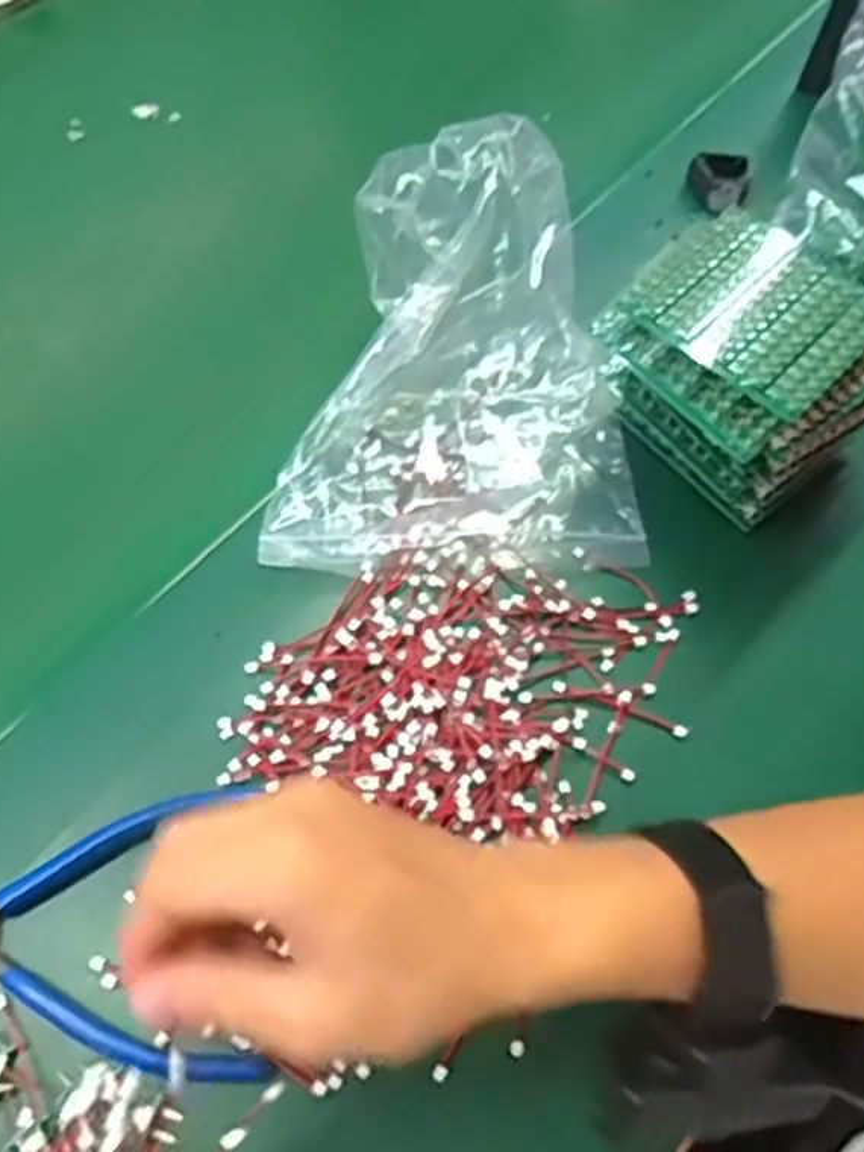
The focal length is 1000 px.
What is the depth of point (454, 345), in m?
0.436
